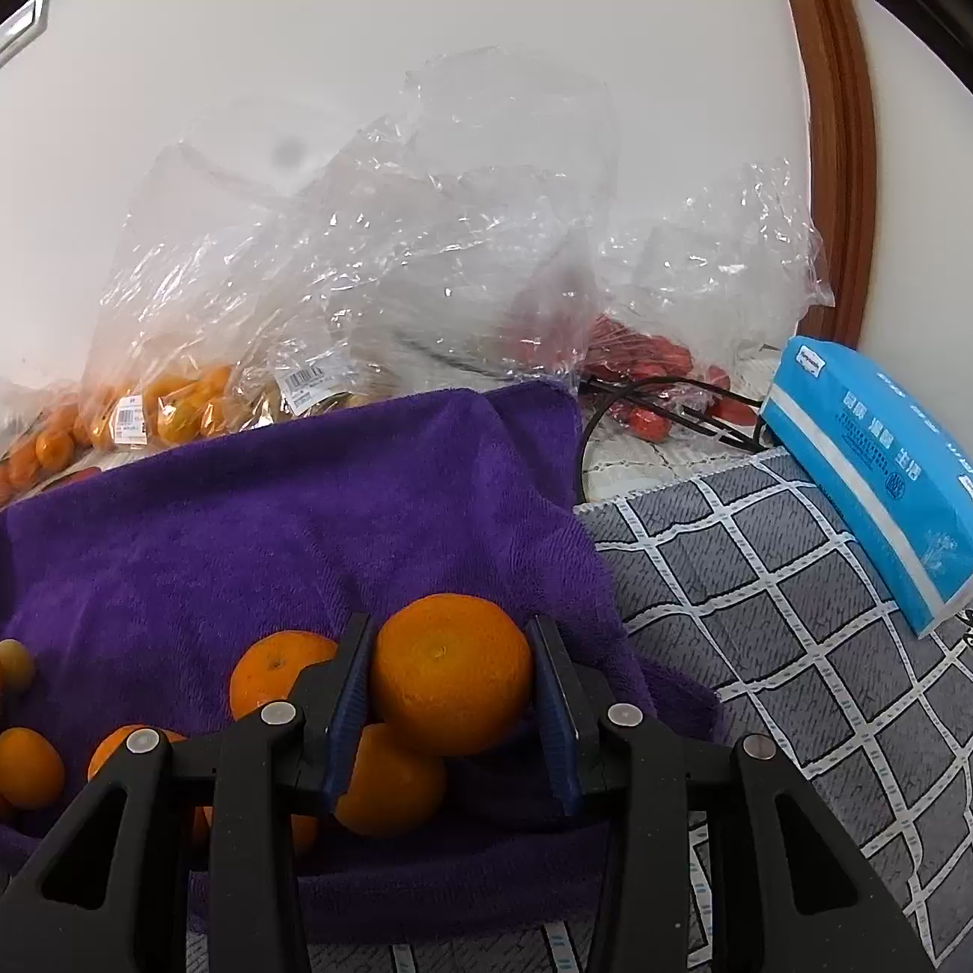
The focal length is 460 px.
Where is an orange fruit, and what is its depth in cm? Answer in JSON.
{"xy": [449, 677], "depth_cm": 9.3}
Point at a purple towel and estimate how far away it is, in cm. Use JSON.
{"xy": [137, 579], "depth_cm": 19.0}
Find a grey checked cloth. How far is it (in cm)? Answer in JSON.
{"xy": [744, 582], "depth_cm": 15.8}
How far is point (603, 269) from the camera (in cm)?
28.9
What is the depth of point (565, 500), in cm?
20.7
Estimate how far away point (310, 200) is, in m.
0.250
